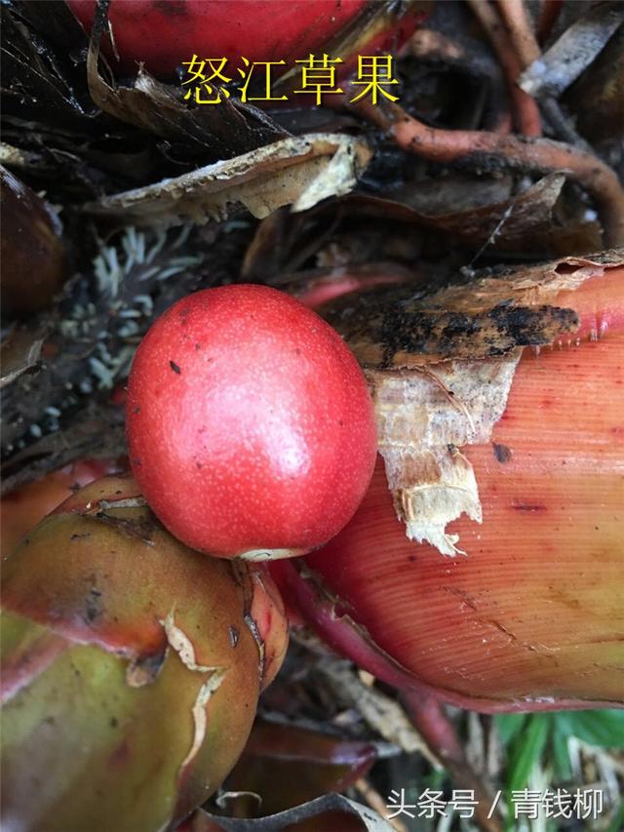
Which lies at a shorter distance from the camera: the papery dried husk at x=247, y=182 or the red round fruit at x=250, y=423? The red round fruit
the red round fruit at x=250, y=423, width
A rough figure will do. 32 mm
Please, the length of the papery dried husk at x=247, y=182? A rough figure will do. 43 mm
